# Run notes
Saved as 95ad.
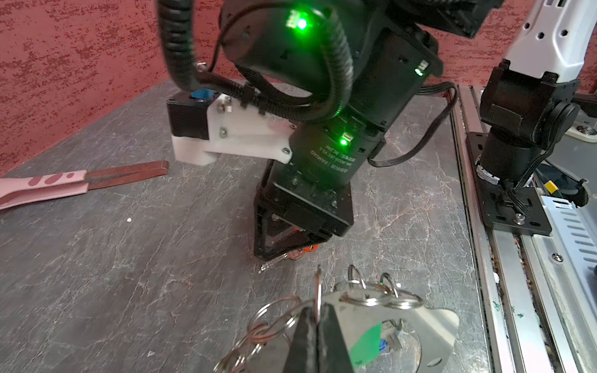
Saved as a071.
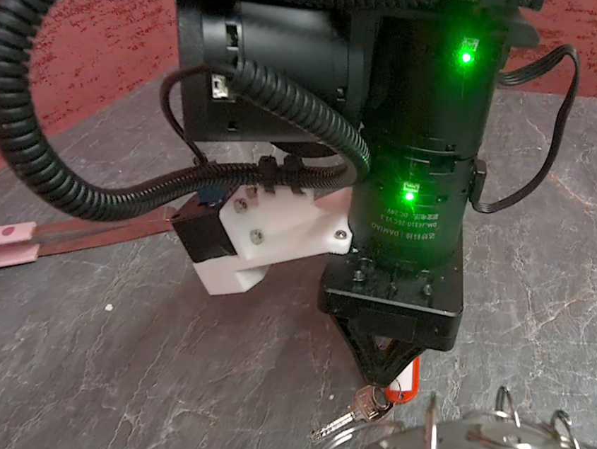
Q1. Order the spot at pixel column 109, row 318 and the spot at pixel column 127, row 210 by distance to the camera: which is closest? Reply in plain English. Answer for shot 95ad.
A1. Looks like the spot at pixel column 109, row 318.

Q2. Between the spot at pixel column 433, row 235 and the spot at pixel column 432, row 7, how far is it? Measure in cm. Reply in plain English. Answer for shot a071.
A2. Somewhere around 9.0cm.

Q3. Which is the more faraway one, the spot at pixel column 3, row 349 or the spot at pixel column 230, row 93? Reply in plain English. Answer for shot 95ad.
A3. The spot at pixel column 3, row 349, it's more distant.

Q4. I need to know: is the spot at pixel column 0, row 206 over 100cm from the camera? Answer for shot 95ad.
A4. No.

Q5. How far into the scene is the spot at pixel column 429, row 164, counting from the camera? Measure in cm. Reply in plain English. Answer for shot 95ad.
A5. Roughly 42.5cm from the viewpoint.

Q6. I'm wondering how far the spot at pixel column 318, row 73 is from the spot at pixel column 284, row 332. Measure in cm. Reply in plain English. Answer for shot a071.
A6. About 23.4cm, straight-line.

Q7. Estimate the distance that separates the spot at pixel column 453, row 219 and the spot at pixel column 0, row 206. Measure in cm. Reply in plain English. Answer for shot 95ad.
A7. Just about 59.7cm.

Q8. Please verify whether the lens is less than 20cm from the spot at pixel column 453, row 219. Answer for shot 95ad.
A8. No.

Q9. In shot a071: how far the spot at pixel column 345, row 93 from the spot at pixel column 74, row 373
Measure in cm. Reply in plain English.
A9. That's roughly 30.0cm.

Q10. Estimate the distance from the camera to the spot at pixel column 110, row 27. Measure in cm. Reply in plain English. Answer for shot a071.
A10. The depth is 76.0cm.

